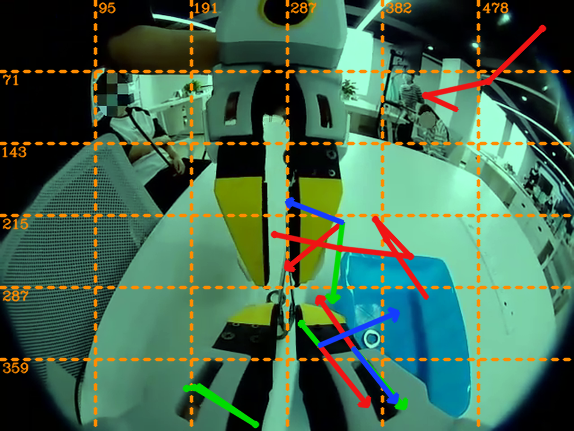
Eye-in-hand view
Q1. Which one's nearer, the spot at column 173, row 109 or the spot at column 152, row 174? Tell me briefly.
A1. The closer one is the spot at column 152, row 174.

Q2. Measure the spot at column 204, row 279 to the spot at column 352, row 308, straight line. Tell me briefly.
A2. About 148 mm.

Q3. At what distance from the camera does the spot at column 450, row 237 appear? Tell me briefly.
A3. 252 mm from the camera.

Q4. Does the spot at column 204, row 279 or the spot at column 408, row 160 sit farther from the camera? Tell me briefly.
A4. The spot at column 408, row 160, it's more distant.

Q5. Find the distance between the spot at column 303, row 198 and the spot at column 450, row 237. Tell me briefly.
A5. 340 mm

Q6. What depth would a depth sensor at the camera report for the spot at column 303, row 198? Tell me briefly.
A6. 81 mm.

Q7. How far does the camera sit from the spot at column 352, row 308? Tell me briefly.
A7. That's 115 mm.

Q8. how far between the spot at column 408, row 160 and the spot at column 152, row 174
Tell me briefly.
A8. Best guess: 995 mm.

